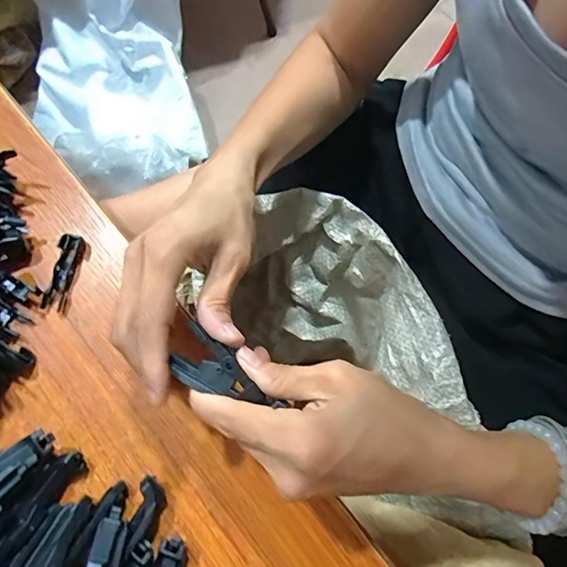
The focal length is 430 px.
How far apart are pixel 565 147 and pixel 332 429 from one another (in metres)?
0.180

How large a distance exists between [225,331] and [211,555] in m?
0.141

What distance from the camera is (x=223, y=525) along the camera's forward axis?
0.847 ft

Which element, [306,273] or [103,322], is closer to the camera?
[103,322]

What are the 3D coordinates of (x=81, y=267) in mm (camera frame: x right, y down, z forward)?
(-143, -11, 303)

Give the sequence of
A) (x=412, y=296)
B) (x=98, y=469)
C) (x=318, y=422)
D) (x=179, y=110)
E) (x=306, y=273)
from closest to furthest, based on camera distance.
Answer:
(x=318, y=422)
(x=98, y=469)
(x=412, y=296)
(x=306, y=273)
(x=179, y=110)

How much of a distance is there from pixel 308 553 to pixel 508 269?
0.243 m

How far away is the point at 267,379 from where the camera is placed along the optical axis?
21.5 cm

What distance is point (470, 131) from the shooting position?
0.308 m

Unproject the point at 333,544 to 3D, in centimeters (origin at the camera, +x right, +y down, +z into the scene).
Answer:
(2.9, 15.5, 25.4)

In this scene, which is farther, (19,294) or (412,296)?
(412,296)

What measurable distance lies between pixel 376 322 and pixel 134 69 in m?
0.853

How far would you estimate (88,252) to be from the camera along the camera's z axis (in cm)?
30.6

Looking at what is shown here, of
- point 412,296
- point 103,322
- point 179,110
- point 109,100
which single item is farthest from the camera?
point 109,100

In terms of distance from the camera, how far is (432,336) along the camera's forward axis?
344mm

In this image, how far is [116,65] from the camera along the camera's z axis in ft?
3.361

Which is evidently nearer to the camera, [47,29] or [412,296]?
[412,296]

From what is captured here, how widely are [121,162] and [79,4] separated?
44.8 centimetres

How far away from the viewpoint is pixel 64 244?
302 millimetres

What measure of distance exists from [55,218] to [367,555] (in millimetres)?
306

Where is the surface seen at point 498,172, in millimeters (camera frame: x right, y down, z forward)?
(153, -79, 305)

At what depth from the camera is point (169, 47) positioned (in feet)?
3.122

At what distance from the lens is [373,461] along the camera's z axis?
0.190 m
